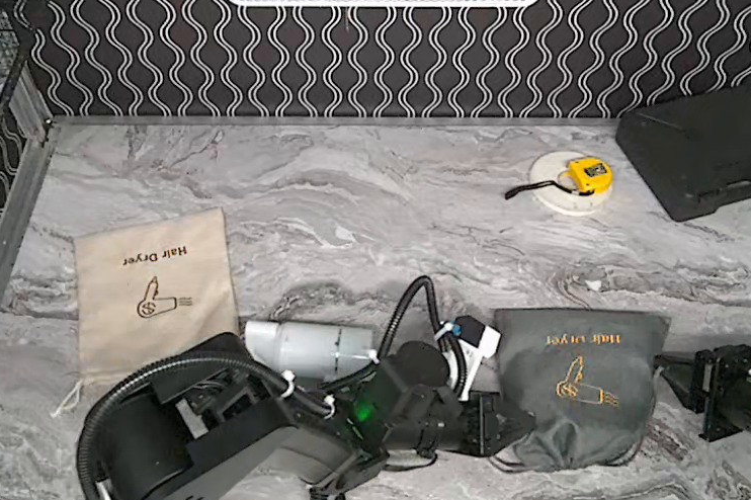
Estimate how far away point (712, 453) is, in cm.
89.2
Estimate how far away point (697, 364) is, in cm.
82.3
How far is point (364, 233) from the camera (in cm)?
109.2
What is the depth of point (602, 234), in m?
1.10
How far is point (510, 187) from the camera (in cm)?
113.6
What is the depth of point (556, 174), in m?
1.15
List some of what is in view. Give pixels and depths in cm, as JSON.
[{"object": "dark grey hair dryer bag", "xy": [579, 381], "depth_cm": 88.1}, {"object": "yellow tape measure", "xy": [592, 175], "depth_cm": 112.5}, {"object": "white round coaster", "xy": [552, 166], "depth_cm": 116.8}, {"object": "black hard case", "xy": [698, 160], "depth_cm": 111.8}]
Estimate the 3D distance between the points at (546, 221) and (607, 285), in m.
0.13
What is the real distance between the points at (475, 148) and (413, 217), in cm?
17.2
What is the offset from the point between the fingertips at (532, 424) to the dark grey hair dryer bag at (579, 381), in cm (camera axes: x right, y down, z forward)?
6.1, -4.3, 2.7
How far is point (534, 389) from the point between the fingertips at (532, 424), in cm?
4.9
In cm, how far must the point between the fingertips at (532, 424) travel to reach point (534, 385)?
5.8
